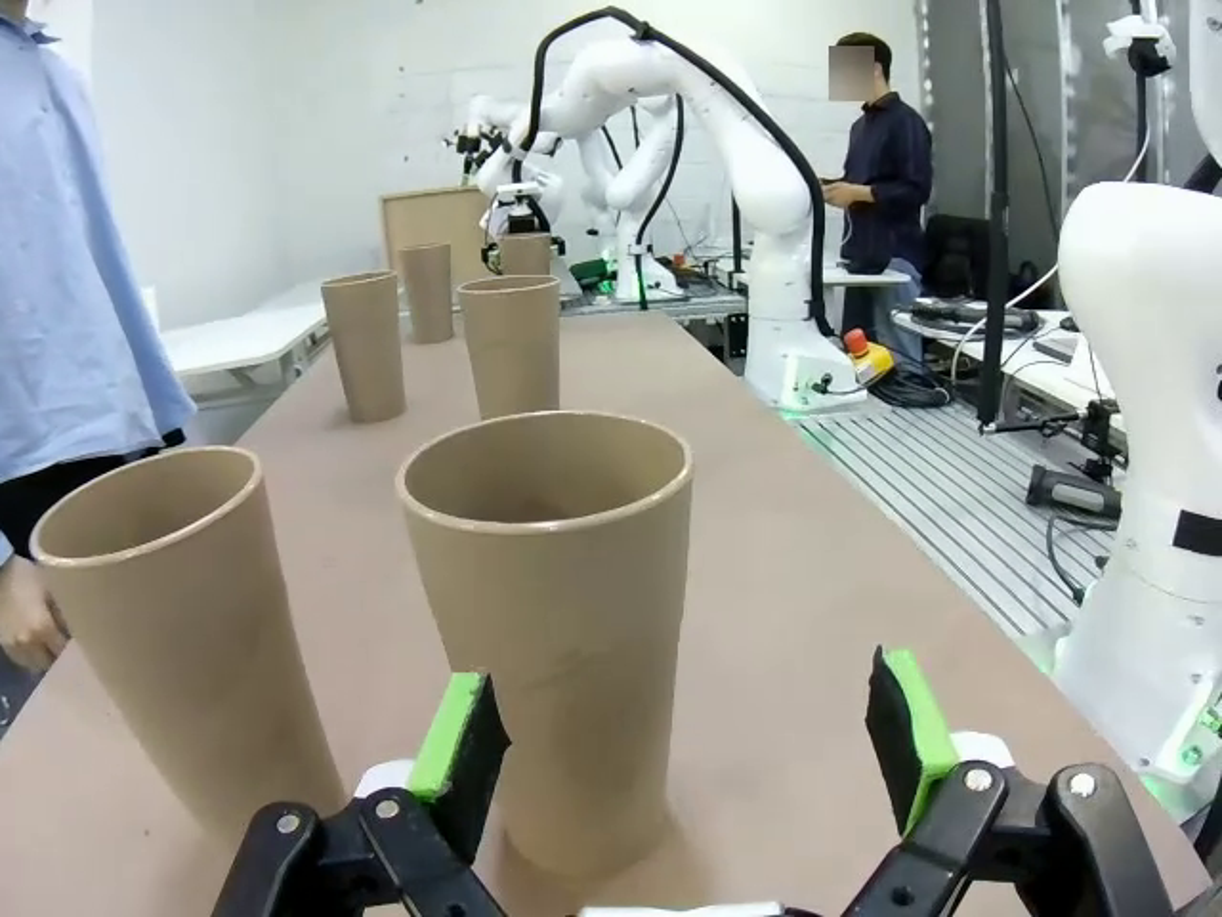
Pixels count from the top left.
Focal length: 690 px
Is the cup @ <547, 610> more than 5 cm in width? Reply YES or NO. YES
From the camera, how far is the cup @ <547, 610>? The depth is 17.1 cm.
